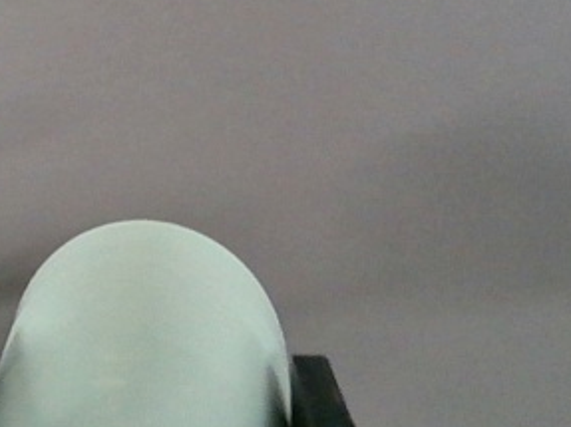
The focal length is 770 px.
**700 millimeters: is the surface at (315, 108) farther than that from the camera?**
nope

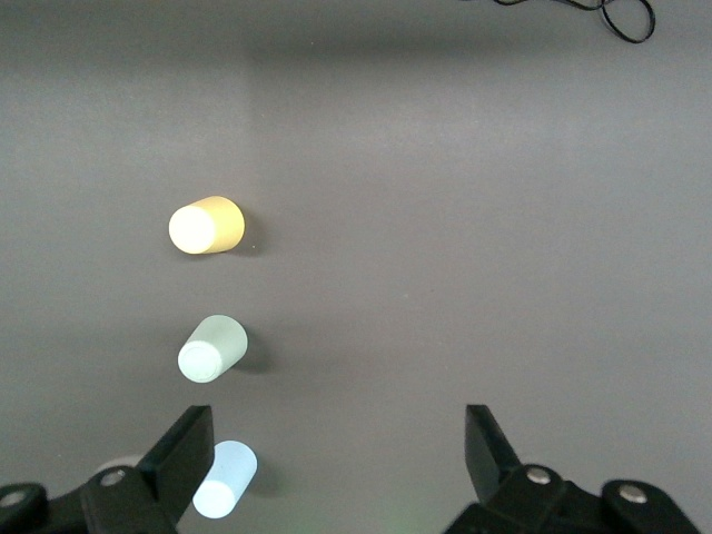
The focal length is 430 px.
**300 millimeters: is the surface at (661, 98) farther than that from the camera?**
yep

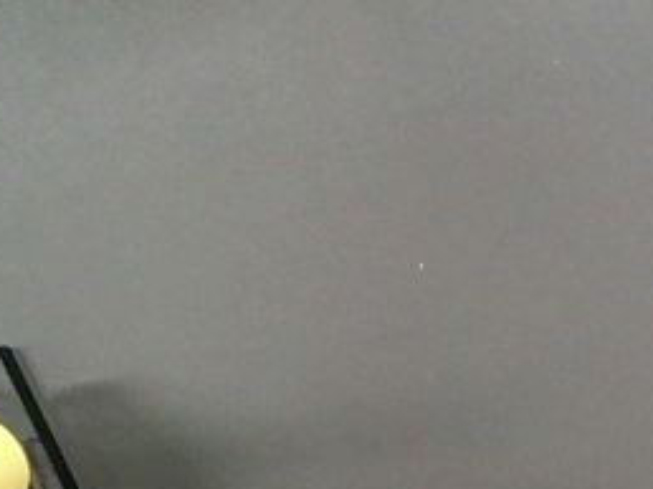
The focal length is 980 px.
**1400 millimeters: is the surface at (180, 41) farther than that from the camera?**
nope

